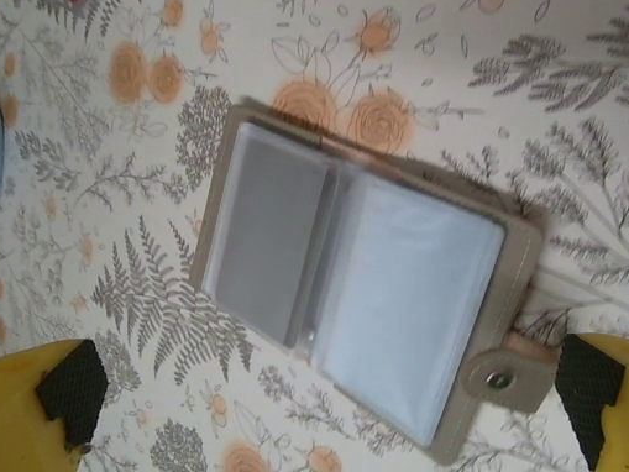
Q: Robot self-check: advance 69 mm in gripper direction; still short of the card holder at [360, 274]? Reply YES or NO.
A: YES.
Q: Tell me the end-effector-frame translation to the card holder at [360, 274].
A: Right 14 mm, down 51 mm, forward 95 mm.
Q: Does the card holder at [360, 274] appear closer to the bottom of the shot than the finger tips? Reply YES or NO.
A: NO.
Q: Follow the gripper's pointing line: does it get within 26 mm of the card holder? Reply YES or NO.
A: NO.
